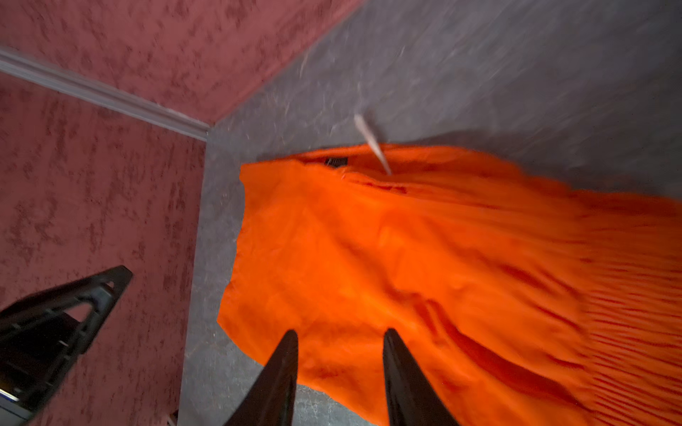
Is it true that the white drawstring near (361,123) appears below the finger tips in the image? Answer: no
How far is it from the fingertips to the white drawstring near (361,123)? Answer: around 26.0 cm
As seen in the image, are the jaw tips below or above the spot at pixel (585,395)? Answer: above
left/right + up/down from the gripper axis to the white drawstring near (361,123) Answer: right by 3.4 cm; up by 4.0 cm
